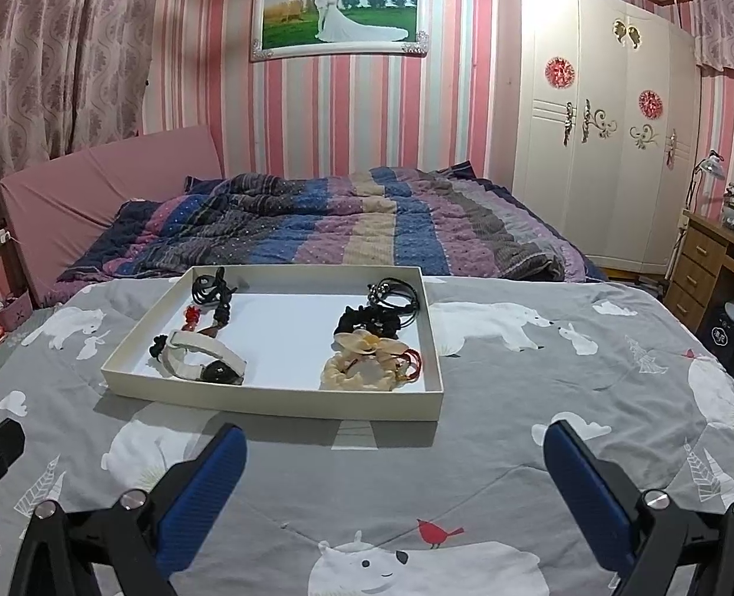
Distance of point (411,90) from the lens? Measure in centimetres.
Its depth is about 245.1 centimetres.
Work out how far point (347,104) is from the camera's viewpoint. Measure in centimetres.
I'd estimate 253.6 centimetres.
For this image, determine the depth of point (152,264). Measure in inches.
Somewhere near 47.0 inches.
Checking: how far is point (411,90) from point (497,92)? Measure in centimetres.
approx 65.7 centimetres
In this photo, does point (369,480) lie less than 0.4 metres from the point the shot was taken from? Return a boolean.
true
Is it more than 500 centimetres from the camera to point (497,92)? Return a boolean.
false
